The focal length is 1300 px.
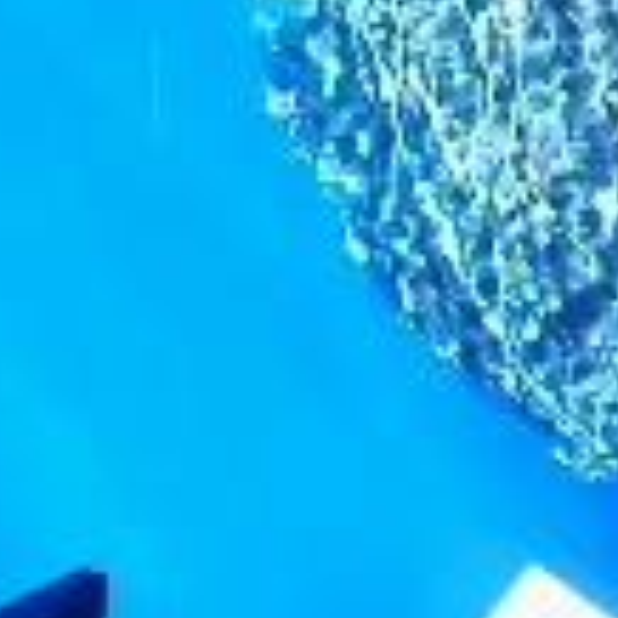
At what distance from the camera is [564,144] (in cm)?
37.3

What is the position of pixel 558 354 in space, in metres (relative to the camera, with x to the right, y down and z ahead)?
(0.074, 0.013, 0.386)

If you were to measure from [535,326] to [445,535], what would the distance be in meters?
0.070

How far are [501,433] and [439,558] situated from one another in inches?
1.70

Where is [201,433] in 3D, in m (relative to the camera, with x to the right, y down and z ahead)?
(-0.031, 0.036, 0.377)

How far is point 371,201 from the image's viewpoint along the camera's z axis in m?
0.369

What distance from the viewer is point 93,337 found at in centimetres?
36.7

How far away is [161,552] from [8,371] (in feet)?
0.233

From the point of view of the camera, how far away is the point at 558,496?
1.302 feet

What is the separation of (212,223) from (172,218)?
0.011 metres

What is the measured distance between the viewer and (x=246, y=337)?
37.3 centimetres

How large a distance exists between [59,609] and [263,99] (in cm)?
23.1

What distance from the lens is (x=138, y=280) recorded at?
14.37 inches

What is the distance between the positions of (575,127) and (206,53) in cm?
10.6

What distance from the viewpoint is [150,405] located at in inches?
14.70

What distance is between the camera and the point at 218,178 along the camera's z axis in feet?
1.187

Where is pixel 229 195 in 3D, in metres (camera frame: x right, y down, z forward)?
(-0.022, -0.032, 0.363)

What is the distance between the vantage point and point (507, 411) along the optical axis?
38.8 centimetres
